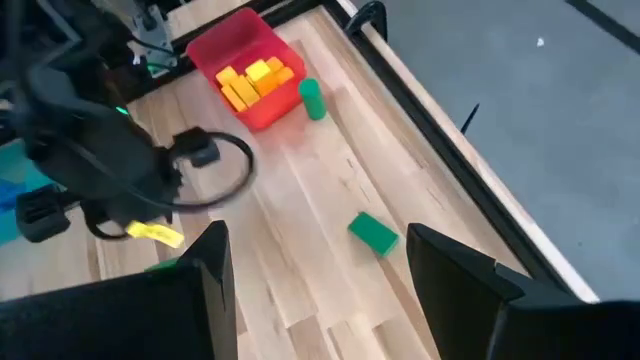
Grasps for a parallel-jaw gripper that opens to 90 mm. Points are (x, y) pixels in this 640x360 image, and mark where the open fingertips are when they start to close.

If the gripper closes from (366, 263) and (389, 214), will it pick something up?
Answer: Yes

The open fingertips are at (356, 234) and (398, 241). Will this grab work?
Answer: No

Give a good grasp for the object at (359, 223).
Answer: [[367, 256], [386, 219]]

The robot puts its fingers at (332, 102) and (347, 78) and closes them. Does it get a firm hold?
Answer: No

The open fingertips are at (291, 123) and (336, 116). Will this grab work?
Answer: No

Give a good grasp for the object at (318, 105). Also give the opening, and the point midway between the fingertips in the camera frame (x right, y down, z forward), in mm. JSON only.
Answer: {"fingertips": [[297, 106], [329, 94]], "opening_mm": 49, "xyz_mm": [-19, -115, 472]}

